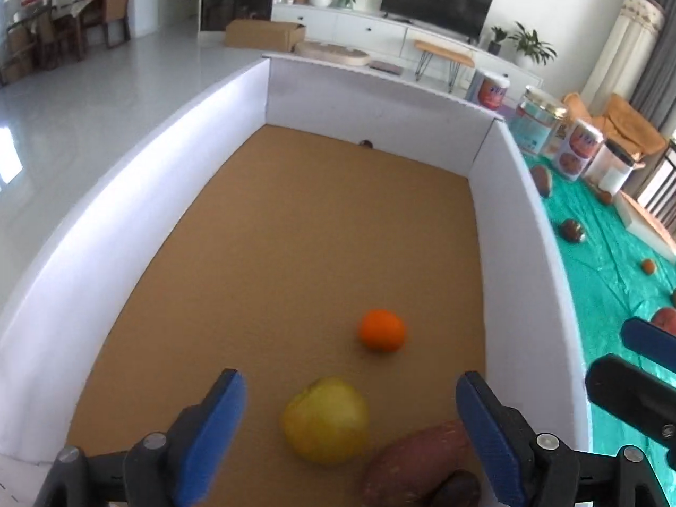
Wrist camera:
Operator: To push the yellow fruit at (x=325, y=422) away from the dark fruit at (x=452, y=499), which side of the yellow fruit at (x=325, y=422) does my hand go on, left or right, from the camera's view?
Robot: Right
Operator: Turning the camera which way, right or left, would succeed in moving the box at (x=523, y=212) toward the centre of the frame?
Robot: Right
